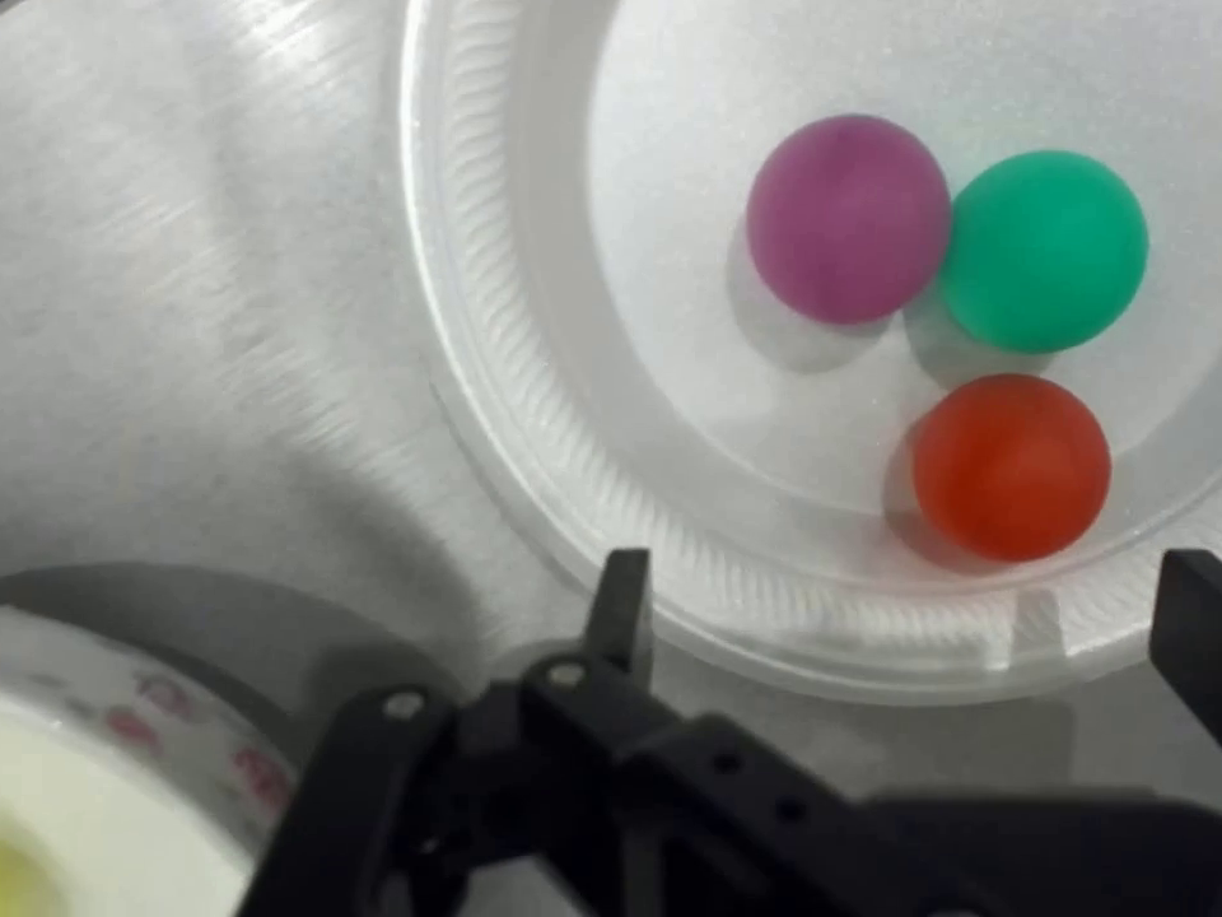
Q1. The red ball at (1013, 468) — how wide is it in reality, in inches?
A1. 1.6

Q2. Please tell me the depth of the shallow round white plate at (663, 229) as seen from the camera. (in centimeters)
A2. 19.9

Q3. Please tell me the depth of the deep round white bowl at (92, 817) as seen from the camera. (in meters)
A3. 0.206

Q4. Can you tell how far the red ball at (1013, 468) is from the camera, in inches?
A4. 7.2

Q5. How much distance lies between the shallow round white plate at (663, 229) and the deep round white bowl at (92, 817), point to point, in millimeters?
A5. 180

